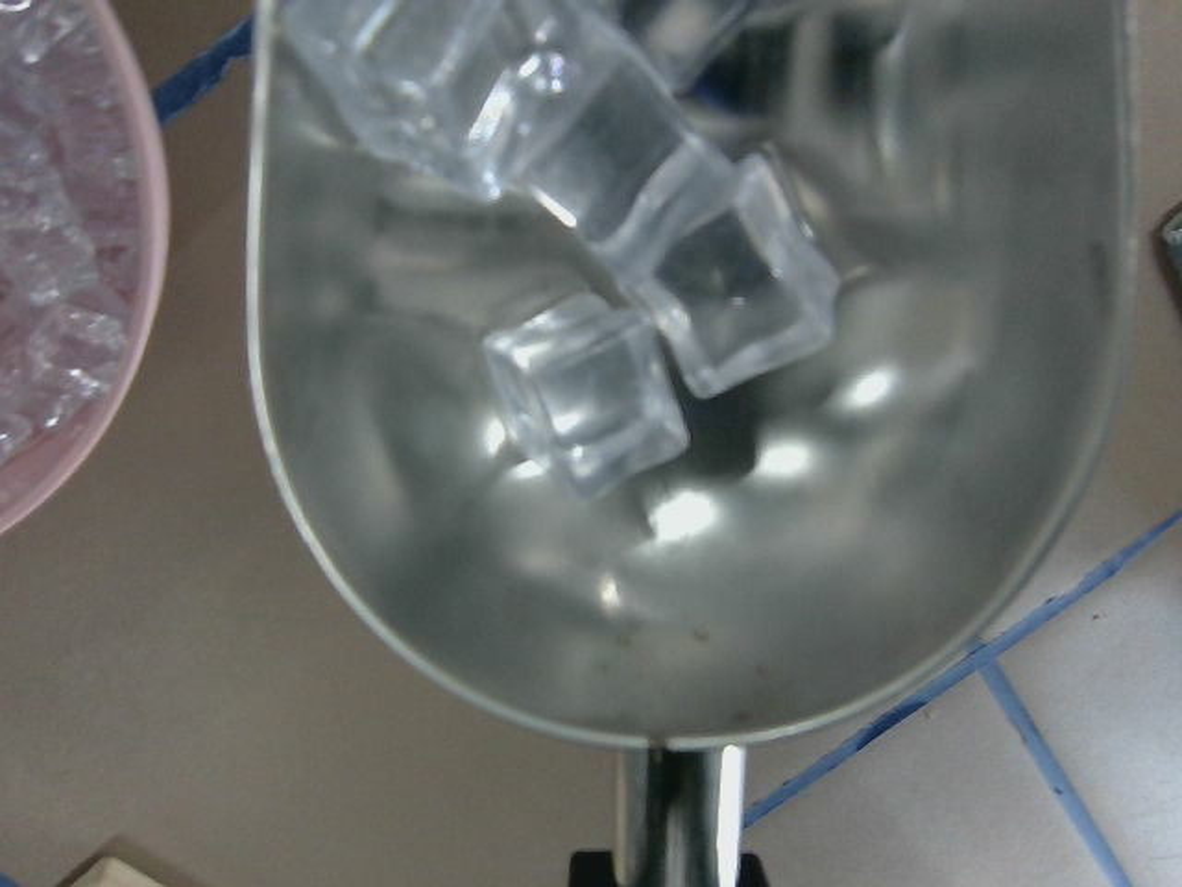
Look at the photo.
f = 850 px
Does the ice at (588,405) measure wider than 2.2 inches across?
no
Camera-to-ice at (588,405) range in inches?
approx. 5.6 inches
